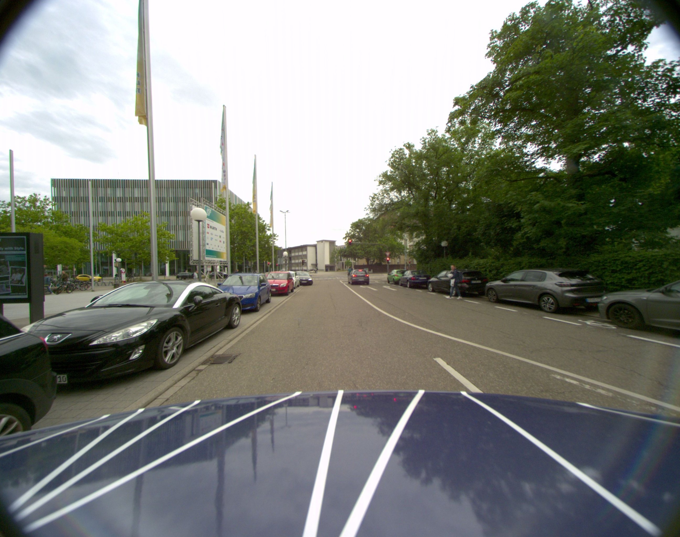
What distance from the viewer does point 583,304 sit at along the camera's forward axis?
7.21 m

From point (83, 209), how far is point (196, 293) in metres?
95.2

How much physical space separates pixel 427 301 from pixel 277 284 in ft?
27.7

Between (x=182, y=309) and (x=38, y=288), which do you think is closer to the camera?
(x=182, y=309)

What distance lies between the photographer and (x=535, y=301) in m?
8.30

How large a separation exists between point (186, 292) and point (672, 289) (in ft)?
33.2

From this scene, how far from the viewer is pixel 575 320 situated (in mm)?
7183

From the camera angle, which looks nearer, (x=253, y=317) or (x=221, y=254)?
(x=253, y=317)

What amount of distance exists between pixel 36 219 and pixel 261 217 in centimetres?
2872

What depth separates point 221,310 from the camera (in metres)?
5.67

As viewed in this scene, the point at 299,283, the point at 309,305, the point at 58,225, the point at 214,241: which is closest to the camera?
the point at 309,305

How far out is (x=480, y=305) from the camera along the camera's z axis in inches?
398

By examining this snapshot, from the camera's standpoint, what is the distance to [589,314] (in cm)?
776

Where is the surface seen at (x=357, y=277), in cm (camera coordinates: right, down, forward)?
(151, 63, 2237)

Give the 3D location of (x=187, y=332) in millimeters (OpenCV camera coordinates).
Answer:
(-2816, 1120, 4364)

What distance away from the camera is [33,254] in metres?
6.48

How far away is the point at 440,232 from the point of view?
81.0 feet

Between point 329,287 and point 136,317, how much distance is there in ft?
59.9

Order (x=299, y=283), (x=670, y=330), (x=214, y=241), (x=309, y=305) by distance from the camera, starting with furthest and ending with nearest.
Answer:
(x=299, y=283), (x=214, y=241), (x=309, y=305), (x=670, y=330)

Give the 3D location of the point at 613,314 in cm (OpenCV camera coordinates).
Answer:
(675, 107, 593)

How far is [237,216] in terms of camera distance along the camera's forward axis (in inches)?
1343

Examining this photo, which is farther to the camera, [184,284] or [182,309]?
[184,284]

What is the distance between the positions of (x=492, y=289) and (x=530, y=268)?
363cm
